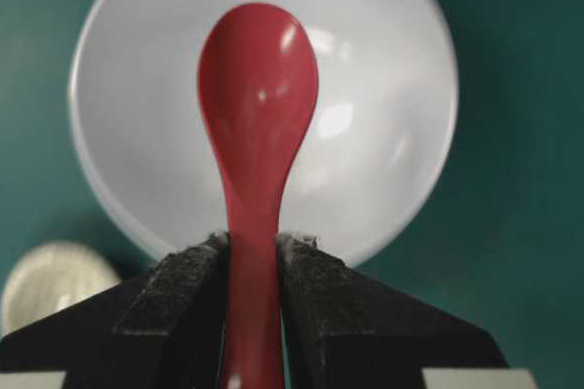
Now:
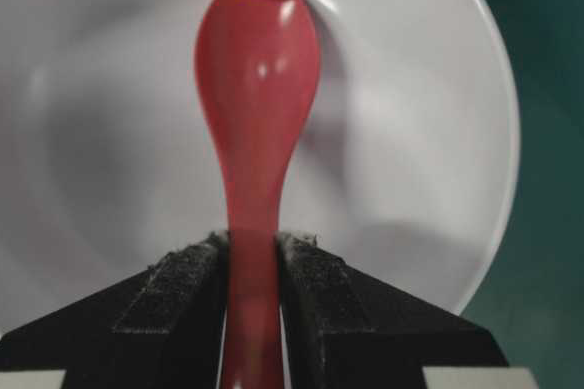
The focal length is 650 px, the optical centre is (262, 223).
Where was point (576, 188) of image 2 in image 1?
[542, 126]
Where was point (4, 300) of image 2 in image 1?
[116, 162]
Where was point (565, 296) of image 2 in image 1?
[538, 214]
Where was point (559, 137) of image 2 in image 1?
[527, 87]
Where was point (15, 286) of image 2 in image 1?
[124, 156]
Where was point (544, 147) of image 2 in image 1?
[517, 94]
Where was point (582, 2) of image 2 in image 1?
out of view
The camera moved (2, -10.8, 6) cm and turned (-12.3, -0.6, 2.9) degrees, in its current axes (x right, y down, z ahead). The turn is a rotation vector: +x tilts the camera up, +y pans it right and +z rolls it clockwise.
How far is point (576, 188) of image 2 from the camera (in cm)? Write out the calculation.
Same point in image 1: (542, 126)
Lens distortion: small
Corrected for the turn = (542, 126) rotated by (12.3, 0.6, -2.9) degrees = (558, -40)
Parallax in y = -40 − 188 = -228 px
Pixels from centre = -40 − 223 = -263 px
Depth = (focal length × move down − pixels from centre × move ahead) ÷ parallax = (650 × (-10.8) − (-263) × 6) ÷ (-228) = (-7020 − (-1578)) ÷ (-228) = -5442 ÷ (-228) = 23.9 cm
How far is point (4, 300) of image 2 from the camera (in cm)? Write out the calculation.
Same point in image 1: (116, 162)
Lens distortion: small
Corrected for the turn = (116, 162) rotated by (12.3, 0.6, -2.9) degrees = (110, 24)
Parallax in y = 24 − 300 = -276 px
Pixels from centre = 24 − 223 = -199 px
Depth = (focal length × move down − pixels from centre × move ahead) ÷ parallax = (650 × (-10.8) − (-199) × 6) ÷ (-276) = (-7020 − (-1194)) ÷ (-276) = -5826 ÷ (-276) = 21.1 cm
